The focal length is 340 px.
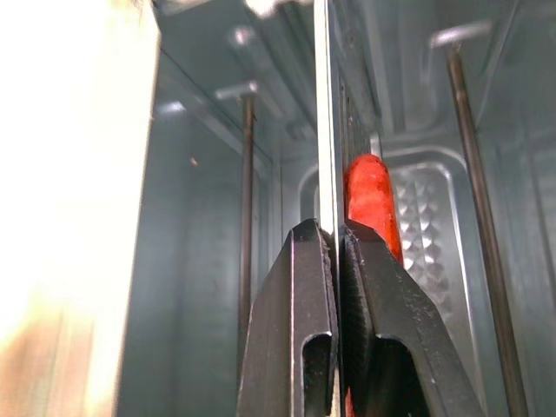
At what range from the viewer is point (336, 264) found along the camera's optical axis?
78mm

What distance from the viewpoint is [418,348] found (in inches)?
2.21

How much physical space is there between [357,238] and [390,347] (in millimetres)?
26

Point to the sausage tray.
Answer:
(327,114)

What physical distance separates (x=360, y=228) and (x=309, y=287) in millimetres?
24

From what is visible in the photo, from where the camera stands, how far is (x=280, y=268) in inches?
2.85

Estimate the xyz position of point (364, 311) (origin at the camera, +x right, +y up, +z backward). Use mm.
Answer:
(17, -19, -62)

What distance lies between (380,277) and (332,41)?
8.0cm

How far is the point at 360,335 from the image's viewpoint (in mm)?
62

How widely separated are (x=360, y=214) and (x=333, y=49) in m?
0.05

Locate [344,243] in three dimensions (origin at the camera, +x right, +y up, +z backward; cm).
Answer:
(1.6, -0.8, -8.0)

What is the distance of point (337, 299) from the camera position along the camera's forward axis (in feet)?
0.25

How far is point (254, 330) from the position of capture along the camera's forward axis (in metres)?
0.06

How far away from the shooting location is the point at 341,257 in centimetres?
7.9

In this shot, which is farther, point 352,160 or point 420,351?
point 352,160

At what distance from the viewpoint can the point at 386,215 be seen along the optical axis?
0.11 m
